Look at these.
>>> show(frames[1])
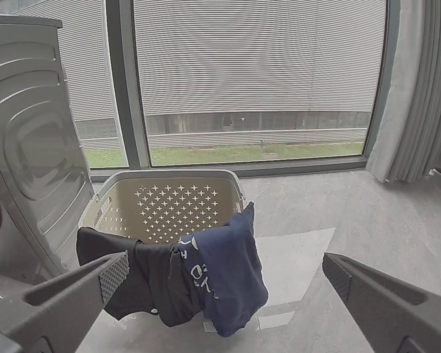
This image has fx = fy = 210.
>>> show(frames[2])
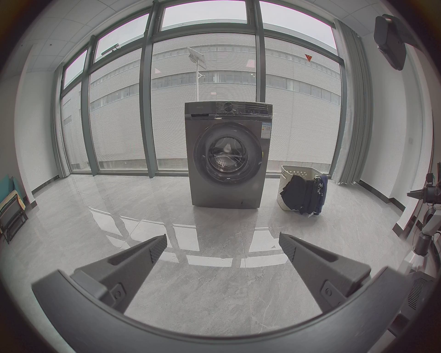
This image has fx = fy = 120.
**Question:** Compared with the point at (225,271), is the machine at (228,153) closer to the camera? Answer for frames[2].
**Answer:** No

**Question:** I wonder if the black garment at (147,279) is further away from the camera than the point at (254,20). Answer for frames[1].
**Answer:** No

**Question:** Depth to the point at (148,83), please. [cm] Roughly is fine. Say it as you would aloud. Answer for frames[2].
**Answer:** One hundred twenty centimetres

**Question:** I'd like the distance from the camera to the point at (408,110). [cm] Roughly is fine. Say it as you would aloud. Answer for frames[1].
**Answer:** Eighty-two centimetres

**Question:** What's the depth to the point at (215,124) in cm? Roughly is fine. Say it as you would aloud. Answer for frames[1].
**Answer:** One hundred twelve centimetres

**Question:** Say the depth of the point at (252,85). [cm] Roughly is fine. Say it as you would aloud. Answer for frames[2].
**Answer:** One hundred twenty-one centimetres

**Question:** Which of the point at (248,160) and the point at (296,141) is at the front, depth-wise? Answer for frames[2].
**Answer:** The point at (248,160)

